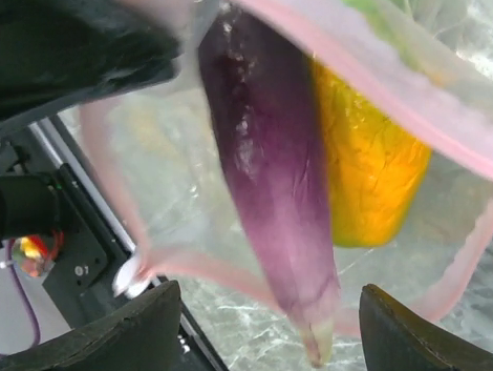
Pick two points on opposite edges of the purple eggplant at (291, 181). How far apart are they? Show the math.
Real size: about 3.8 cm
Opposite edges: (232, 195), (325, 174)
Size in the image = sqrt((325 - 232)^2 + (195 - 174)^2) = 95 px
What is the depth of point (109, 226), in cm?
41.8
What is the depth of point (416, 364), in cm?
8.3
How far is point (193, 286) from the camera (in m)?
0.385
